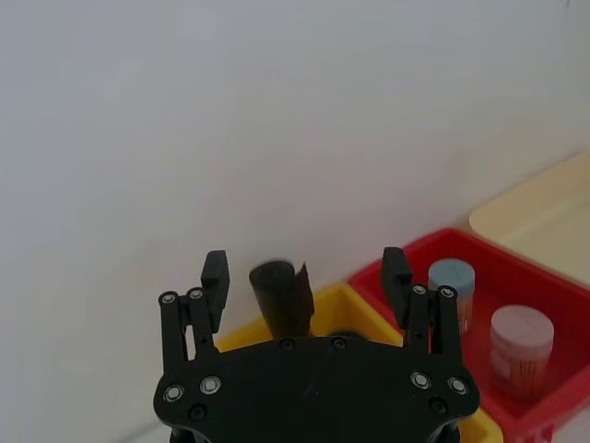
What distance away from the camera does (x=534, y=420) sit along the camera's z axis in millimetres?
265

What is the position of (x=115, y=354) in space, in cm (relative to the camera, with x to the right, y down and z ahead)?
(-18.2, 13.9, 36.2)

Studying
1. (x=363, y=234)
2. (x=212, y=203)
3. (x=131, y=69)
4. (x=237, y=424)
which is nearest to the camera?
(x=237, y=424)

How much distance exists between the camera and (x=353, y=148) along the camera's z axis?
0.415 meters

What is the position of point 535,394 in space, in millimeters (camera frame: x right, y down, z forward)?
(219, 164, 330)

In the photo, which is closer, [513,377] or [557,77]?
[513,377]

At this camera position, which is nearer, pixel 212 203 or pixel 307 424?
pixel 307 424

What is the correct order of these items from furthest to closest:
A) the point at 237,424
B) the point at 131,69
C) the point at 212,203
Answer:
the point at 212,203 > the point at 131,69 > the point at 237,424

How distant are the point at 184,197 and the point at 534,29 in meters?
0.485

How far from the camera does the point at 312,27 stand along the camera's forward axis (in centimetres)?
34.7

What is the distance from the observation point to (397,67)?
400 mm

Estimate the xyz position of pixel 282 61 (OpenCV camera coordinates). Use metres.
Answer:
(-0.013, -0.147, 0.345)

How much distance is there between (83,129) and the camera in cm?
30.3

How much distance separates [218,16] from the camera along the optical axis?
312 mm

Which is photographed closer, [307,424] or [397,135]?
[307,424]

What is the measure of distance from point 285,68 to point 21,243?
27.9cm

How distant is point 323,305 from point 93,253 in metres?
0.253

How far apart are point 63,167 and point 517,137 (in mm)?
562

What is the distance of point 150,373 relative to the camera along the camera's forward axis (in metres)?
0.387

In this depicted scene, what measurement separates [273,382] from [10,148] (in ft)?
0.991

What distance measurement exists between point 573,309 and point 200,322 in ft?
1.304

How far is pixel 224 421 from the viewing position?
0.308 ft

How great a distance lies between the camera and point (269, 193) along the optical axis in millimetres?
399
